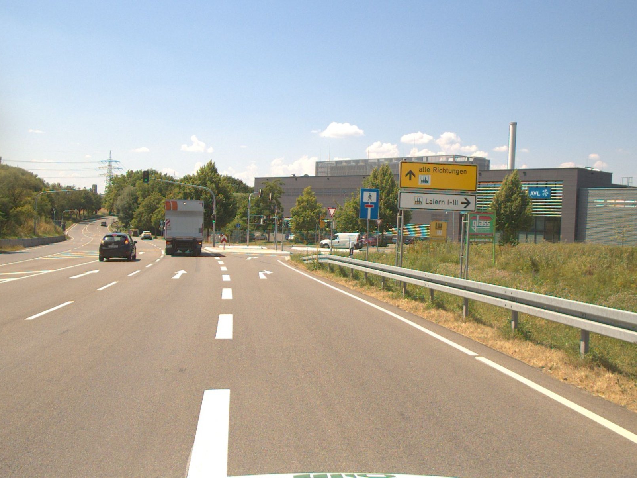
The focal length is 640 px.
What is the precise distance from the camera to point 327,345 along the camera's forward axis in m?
8.98

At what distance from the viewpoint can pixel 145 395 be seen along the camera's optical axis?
6.27 meters

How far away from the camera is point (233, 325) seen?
10.9 m

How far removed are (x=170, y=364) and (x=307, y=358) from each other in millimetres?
1685

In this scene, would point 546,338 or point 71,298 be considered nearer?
point 546,338

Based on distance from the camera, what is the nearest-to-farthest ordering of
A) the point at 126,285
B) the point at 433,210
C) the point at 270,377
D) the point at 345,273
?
the point at 270,377 → the point at 433,210 → the point at 126,285 → the point at 345,273

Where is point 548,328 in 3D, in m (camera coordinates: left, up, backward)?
(-3.90, -1.45, -10.99)

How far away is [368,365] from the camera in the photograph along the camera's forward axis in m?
7.78

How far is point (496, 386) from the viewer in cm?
661

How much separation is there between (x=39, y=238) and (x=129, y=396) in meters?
74.6

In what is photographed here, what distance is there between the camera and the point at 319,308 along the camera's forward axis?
13.6 m

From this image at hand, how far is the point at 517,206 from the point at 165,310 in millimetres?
63761

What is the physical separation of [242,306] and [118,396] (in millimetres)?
7685

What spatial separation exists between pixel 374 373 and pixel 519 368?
1809mm

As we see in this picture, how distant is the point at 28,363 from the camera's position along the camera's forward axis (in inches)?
297

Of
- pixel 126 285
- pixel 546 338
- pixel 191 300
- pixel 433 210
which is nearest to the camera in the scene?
pixel 546 338

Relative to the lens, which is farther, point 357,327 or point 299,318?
point 299,318

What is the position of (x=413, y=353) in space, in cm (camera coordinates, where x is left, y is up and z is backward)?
(-126, -145, -858)

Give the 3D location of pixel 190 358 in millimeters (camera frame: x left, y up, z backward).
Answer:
(1597, -1420, -8032)

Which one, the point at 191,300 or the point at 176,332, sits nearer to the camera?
the point at 176,332

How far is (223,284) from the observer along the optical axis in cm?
1968

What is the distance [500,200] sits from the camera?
72232 mm

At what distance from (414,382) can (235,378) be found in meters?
1.91
